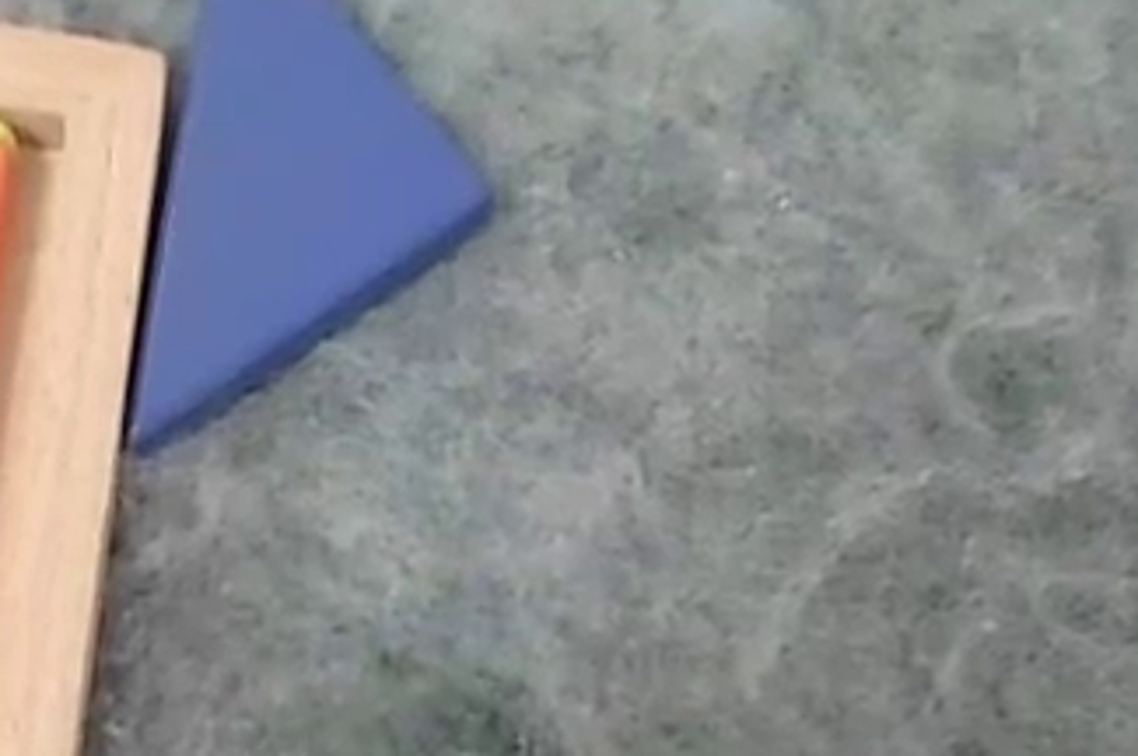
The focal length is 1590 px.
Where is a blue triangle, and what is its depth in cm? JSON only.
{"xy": [320, 190], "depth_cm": 17.0}
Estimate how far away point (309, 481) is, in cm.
17.1
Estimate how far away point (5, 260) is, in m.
0.165
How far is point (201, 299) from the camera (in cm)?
16.6
